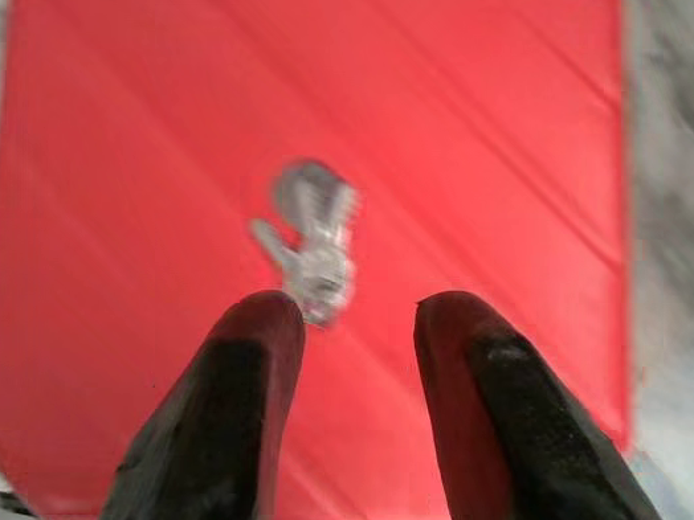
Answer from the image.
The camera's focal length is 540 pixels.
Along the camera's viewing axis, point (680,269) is 69.4 centimetres out.
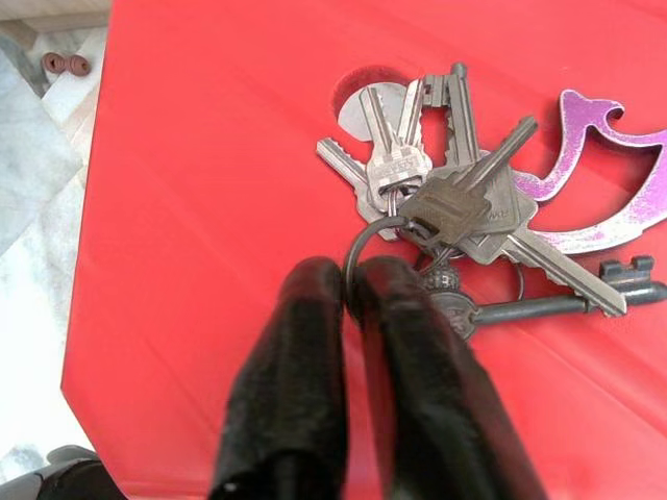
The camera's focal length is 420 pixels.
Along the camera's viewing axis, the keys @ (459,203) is 10.4 centimetres out.
